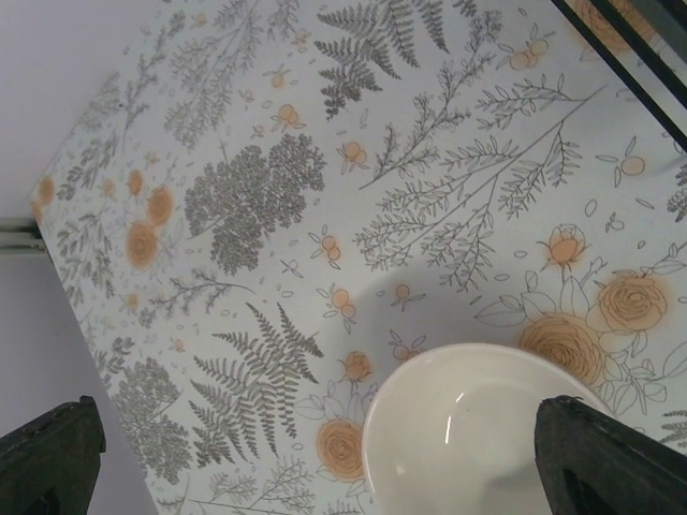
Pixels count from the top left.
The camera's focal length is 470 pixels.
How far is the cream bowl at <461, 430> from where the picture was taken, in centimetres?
Roughly 25.7 cm.
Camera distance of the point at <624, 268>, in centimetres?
Roughly 23.3 cm.
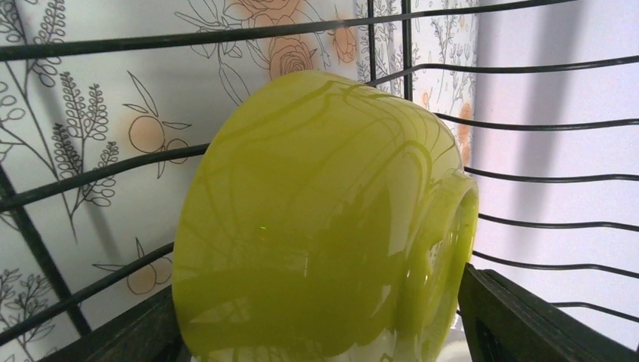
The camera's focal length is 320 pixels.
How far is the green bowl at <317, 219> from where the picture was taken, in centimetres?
Roughly 7.0 cm.
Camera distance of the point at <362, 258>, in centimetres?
Roughly 6.9 cm.
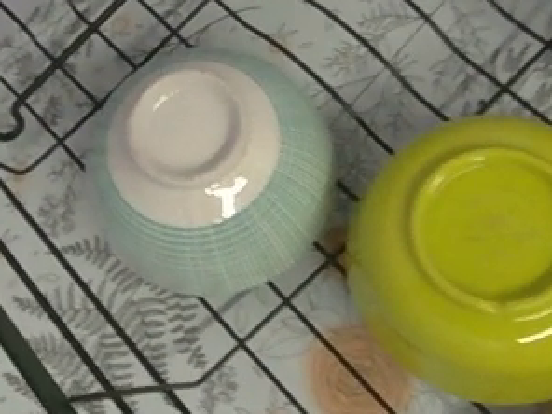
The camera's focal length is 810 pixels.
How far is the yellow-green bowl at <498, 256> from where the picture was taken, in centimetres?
Roughly 29.6 cm.
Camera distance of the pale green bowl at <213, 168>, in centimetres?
Roughly 30.9 cm.
